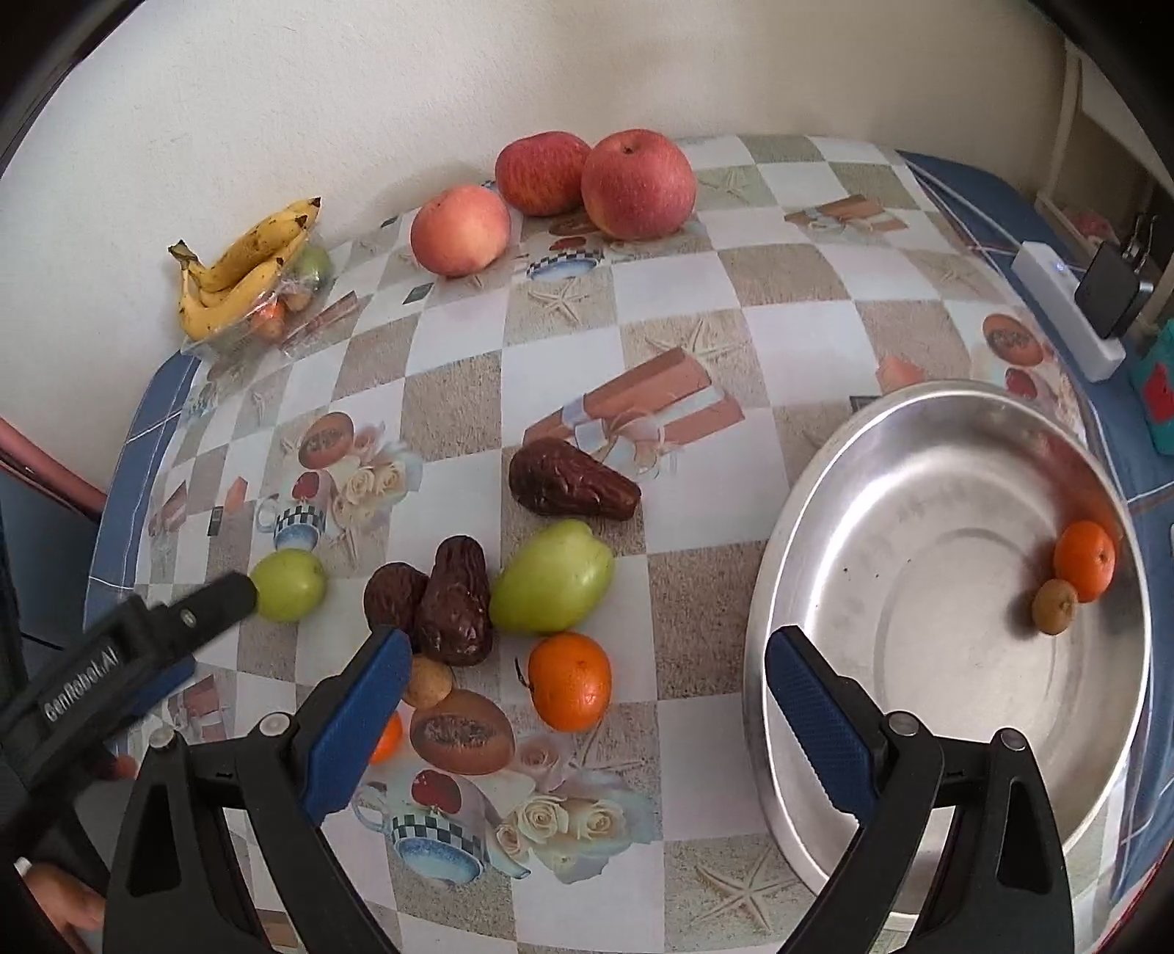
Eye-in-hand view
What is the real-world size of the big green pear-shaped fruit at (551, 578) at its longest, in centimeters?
5.0 cm

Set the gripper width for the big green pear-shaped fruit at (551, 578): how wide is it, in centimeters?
3.5 cm

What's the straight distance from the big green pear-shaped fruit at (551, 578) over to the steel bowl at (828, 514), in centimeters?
11.1 cm

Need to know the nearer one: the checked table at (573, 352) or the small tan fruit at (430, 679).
The small tan fruit

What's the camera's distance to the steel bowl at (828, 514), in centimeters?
16.0 cm

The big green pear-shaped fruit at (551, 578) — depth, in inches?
6.3 in

